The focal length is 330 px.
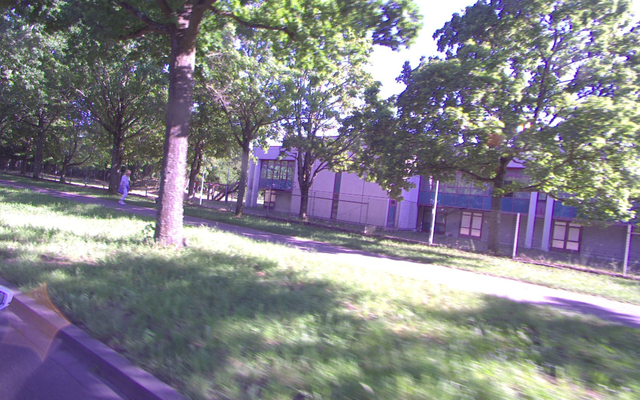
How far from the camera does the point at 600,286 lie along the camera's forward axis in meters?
8.30

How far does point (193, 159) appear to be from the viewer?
25.4 metres

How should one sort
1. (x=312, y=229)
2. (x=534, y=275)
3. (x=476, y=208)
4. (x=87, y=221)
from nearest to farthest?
1. (x=534, y=275)
2. (x=87, y=221)
3. (x=312, y=229)
4. (x=476, y=208)

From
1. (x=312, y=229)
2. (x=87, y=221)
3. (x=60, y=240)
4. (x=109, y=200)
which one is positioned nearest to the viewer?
(x=60, y=240)

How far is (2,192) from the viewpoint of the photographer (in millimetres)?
14799

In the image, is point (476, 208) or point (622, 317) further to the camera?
point (476, 208)

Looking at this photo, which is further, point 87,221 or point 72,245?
point 87,221

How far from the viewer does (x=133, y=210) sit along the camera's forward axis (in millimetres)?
14327

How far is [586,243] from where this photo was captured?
86.8 ft

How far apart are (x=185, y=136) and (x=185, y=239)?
2737 mm

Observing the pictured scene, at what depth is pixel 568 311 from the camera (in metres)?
5.53

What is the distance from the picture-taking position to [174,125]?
6.31 m

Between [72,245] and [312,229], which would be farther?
[312,229]

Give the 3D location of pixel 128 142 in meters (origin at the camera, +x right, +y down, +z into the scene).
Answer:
(-16.17, -5.38, 27.56)

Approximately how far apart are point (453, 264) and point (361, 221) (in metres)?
20.5

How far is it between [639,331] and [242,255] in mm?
6680

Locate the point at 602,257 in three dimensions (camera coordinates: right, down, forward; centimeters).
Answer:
(2206, 368, 2582)

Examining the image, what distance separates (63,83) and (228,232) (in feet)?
48.0

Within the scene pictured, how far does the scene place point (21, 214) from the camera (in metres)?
9.91

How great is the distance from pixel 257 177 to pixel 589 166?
36146mm

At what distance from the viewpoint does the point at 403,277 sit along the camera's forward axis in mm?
6546

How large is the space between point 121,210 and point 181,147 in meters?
9.36

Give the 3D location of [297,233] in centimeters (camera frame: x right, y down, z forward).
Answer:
(-87, 86, 1209)
